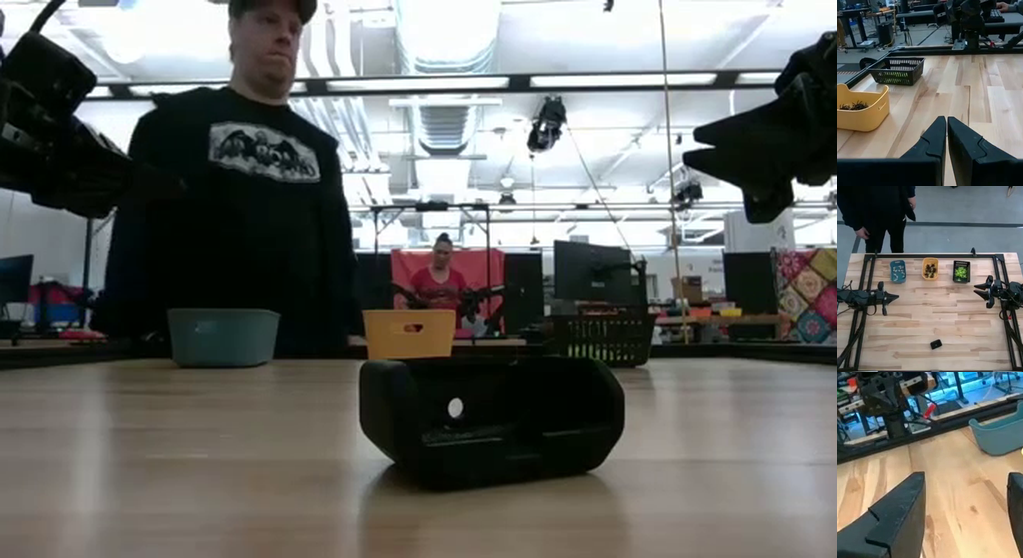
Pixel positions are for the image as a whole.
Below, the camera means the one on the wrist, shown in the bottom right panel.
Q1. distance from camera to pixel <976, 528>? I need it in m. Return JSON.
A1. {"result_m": 0.38}

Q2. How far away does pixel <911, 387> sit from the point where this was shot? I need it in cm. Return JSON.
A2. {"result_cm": 58}

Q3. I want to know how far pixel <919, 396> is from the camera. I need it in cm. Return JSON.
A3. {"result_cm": 60}

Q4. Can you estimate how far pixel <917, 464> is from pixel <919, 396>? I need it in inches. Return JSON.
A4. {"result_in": 6}

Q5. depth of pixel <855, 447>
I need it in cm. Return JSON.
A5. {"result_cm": 78}

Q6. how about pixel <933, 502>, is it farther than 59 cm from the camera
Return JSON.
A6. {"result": false}

